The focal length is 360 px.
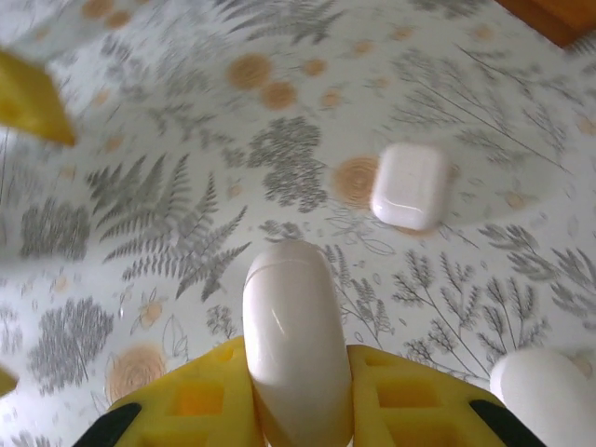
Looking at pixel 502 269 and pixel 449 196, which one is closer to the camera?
pixel 502 269

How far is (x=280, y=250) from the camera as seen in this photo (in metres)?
0.082

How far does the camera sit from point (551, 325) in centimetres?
20.0

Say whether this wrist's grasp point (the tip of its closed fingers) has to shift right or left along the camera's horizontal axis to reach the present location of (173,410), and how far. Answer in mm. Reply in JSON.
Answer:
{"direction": "left", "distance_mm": 25}

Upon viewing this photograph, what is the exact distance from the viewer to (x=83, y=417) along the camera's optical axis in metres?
0.222

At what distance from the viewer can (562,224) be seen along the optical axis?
0.722 feet

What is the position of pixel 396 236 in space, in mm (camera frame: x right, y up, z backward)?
(62, -8, -235)

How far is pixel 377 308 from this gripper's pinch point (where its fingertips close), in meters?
0.135

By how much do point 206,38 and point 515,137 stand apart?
0.279 m

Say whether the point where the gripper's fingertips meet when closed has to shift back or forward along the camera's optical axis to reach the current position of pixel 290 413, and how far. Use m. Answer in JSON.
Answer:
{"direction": "back", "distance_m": 0.026}

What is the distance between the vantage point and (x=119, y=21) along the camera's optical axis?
0.373 m

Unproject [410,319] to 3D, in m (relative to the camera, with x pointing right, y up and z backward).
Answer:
(0.064, -0.057, -0.214)

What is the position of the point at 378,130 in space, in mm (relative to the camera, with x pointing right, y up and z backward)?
(58, 68, -269)

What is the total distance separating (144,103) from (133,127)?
0.025 m

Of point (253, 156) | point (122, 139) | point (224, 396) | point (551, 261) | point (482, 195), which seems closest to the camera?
point (224, 396)

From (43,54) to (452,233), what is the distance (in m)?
0.430

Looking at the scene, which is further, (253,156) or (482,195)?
(253,156)

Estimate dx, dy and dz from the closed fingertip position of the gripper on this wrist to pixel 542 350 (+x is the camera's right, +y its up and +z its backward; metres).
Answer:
(0.117, -0.027, -0.082)

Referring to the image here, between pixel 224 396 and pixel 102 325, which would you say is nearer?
pixel 224 396

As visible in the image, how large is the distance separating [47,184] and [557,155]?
0.387 metres

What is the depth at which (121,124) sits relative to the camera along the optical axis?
31.5 cm

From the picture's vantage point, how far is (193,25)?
351 mm

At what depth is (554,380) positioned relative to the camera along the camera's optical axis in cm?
16.8

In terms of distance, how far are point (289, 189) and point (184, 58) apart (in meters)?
0.178

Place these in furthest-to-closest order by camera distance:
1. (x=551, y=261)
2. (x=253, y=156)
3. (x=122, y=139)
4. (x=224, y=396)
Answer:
(x=122, y=139), (x=253, y=156), (x=551, y=261), (x=224, y=396)

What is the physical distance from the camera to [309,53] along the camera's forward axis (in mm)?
310

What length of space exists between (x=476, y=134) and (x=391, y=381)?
0.759 ft
